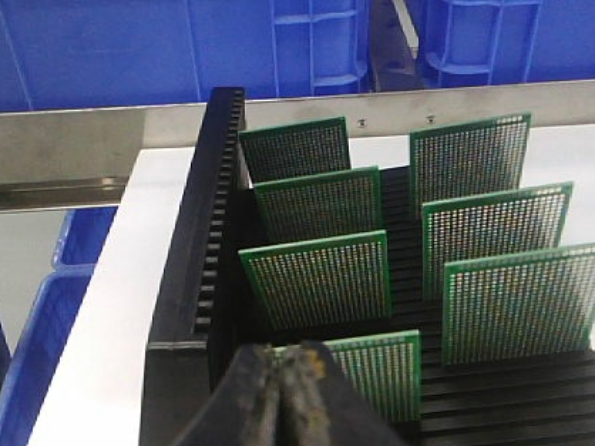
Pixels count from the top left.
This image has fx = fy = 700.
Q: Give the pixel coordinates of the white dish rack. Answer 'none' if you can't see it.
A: none
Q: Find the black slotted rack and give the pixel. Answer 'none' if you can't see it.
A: (533, 419)
